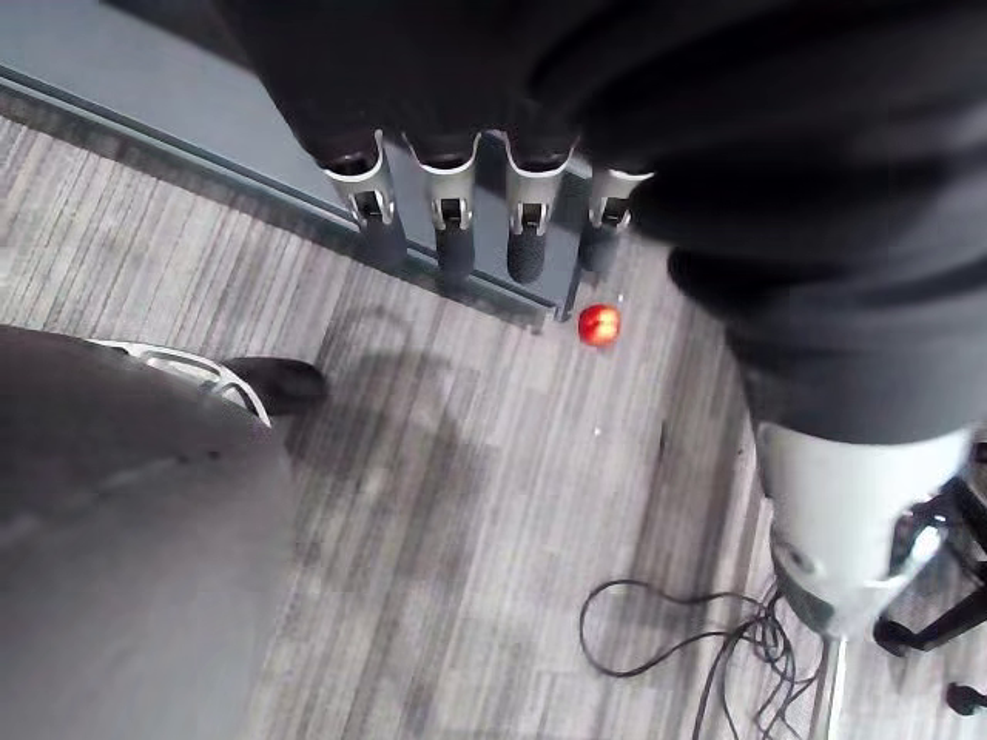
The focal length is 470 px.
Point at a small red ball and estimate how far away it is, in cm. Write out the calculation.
Pixel: (597, 319)
Edge pixels: (599, 304), (599, 346)
Size in the image = 346 - 304 = 42 px
True size: about 5.8 cm
Distance from the camera = focal length * true size / size in the image = 470 * 5.8 / 42 = 64.9 cm
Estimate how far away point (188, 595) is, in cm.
14.6
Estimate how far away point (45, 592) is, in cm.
10.2
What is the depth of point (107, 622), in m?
0.115
